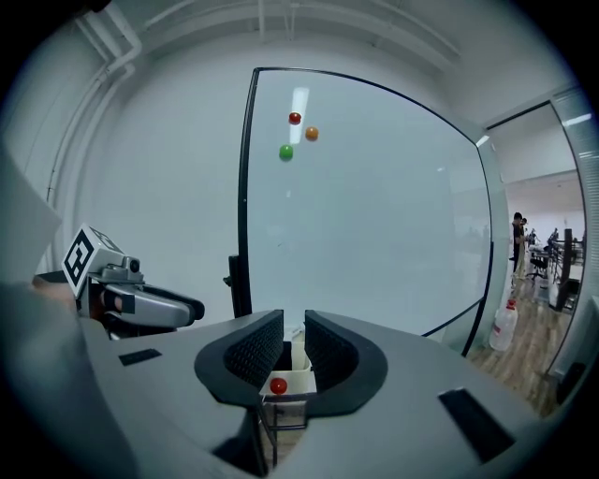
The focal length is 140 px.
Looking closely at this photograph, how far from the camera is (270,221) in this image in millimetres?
286

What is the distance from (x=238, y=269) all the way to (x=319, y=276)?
0.567 ft

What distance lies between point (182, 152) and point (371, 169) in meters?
0.48

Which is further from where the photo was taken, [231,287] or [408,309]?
[408,309]

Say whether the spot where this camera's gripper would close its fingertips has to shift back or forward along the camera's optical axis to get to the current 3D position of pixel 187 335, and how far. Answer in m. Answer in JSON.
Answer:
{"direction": "back", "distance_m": 0.056}

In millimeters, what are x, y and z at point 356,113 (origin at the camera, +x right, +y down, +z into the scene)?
(160, -348, 295)

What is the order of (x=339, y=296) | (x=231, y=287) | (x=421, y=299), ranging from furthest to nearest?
(x=421, y=299) → (x=339, y=296) → (x=231, y=287)

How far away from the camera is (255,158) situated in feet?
0.91

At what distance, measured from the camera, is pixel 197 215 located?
27.9cm

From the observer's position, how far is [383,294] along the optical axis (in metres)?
0.32

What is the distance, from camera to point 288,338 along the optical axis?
0.27 metres

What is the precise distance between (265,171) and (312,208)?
0.420 feet

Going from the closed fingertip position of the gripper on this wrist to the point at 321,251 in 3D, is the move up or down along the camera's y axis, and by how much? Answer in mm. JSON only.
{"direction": "up", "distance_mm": 29}

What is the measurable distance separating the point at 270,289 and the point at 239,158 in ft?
0.98

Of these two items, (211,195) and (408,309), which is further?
(408,309)

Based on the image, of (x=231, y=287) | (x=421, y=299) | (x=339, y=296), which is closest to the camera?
(x=231, y=287)

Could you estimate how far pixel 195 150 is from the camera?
270mm

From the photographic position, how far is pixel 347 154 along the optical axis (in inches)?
11.66

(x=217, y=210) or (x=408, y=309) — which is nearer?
(x=217, y=210)

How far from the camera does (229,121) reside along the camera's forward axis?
0.893 ft

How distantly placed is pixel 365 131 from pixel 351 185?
17.4 cm

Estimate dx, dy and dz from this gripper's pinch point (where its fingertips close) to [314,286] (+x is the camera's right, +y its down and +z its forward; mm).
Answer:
(44, 49, 191)

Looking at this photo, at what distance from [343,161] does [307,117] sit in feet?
0.48

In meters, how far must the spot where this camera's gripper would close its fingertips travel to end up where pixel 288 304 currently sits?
0.21

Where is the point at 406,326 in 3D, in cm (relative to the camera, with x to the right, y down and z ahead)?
(33.3, 26.5, 33.0)

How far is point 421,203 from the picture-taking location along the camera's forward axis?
321 millimetres

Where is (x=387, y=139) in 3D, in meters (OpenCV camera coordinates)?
(0.247, -0.279, 0.306)
